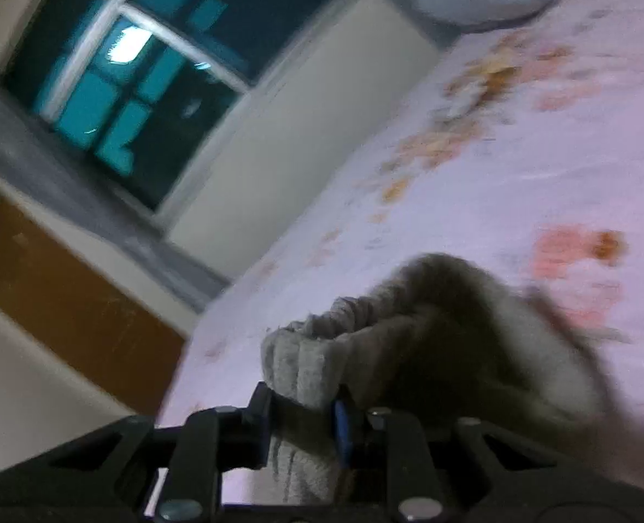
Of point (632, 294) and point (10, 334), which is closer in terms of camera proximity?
point (632, 294)

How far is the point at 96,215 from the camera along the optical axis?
5.769 feet

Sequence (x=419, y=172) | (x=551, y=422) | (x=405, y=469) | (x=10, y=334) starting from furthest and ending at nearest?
(x=10, y=334), (x=419, y=172), (x=551, y=422), (x=405, y=469)

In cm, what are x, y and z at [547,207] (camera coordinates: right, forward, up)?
(20.1, 32.5, 5.2)

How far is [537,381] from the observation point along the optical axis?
0.607 ft

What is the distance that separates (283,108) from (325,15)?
47.9 cm

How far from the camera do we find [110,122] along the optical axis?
1.806 meters

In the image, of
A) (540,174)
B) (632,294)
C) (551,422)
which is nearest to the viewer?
(551,422)

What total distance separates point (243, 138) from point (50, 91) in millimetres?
1145

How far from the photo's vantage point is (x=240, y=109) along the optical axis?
1.734 meters

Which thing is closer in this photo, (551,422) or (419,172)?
(551,422)

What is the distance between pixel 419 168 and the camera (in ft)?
2.216

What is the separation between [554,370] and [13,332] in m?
3.013

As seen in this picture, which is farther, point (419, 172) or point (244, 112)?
point (244, 112)

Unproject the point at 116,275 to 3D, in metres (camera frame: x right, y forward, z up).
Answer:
(-1.113, 2.021, -0.058)

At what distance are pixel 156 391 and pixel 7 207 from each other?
1474 millimetres

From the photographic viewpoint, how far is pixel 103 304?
2096mm

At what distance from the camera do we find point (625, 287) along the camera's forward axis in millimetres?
208

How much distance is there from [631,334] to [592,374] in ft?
0.126

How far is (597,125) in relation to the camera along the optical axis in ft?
1.064

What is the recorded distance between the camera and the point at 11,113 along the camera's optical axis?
1542 millimetres

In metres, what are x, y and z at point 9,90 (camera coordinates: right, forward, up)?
(-1.743, 1.670, 1.033)

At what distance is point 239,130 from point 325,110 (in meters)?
0.399
